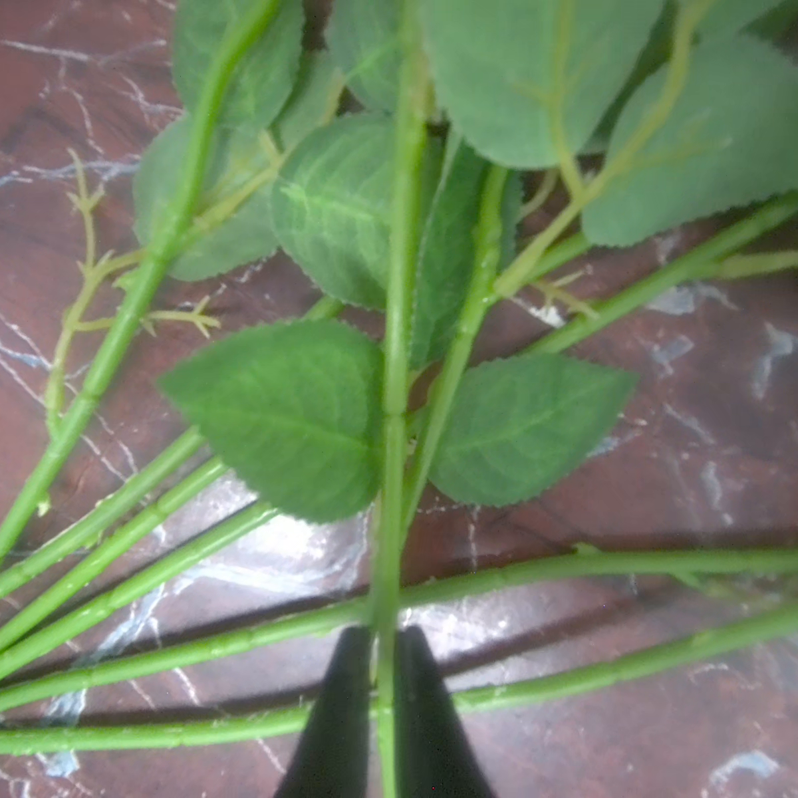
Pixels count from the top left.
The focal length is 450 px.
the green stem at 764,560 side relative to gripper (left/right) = Right
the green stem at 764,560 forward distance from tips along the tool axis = 1.8 centimeters
